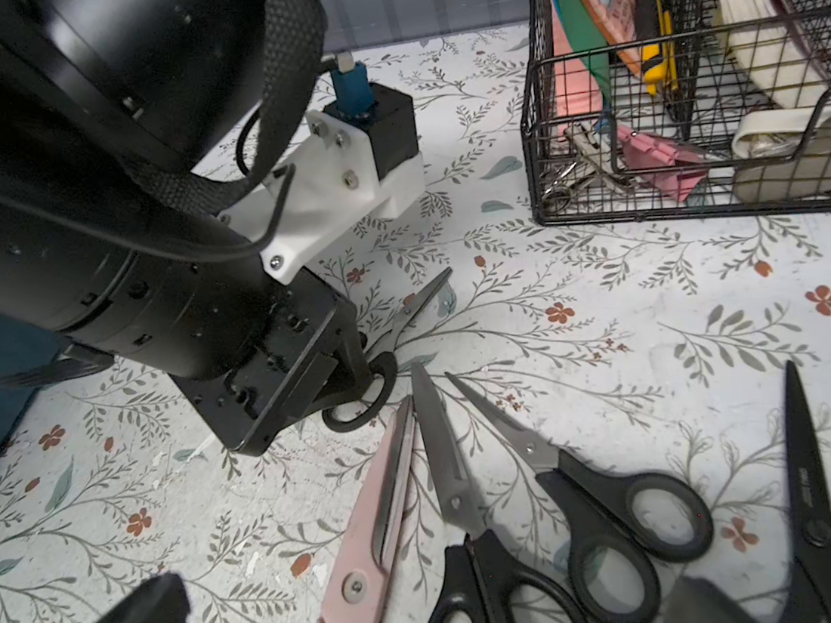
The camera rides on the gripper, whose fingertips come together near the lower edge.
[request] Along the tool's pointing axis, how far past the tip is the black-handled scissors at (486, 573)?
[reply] Roughly 8 cm
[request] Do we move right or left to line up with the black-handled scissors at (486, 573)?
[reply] Right
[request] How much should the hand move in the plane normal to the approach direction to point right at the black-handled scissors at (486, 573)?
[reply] 2 cm to the right, then 10 cm down
